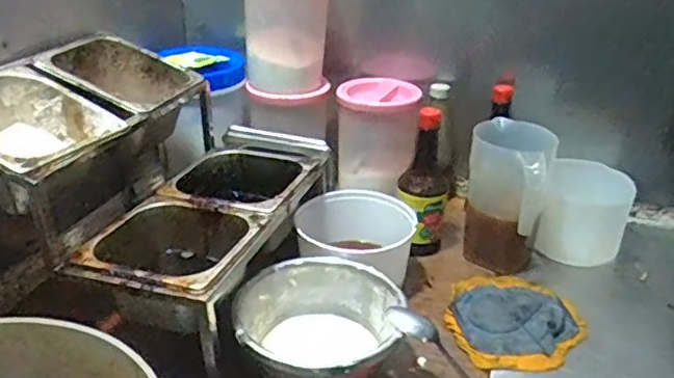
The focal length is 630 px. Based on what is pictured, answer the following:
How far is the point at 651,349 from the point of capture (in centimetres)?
83.5

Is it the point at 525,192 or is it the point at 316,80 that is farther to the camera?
the point at 316,80

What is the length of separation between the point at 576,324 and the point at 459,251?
0.714 feet

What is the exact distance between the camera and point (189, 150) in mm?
1129

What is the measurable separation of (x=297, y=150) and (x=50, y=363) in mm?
466

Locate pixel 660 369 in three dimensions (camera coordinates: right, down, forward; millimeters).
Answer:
(414, 231, 812)

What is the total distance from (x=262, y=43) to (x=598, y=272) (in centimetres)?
65.0

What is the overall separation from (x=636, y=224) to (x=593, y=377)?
43.7 centimetres

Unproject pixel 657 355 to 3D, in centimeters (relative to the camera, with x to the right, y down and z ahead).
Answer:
(41.8, 21.7, 82.6)

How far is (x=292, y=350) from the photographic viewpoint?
2.898 feet

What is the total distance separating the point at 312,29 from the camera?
108.2cm

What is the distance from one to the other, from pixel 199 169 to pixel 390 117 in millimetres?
323

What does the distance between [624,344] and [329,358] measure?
386mm

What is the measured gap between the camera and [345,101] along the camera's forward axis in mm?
1078

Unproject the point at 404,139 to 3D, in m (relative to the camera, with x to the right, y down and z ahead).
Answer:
(0.113, -0.083, 1.067)

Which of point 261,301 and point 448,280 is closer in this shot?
point 261,301

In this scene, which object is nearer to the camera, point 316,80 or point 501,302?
point 501,302

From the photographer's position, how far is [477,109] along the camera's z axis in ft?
4.209

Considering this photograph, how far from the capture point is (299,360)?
2.838 feet

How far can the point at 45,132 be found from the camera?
2.666 ft

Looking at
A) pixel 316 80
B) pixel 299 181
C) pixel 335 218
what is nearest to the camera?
pixel 299 181

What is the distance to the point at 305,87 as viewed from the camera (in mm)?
1118

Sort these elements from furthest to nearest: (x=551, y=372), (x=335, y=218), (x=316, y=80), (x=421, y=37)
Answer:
(x=421, y=37), (x=316, y=80), (x=335, y=218), (x=551, y=372)
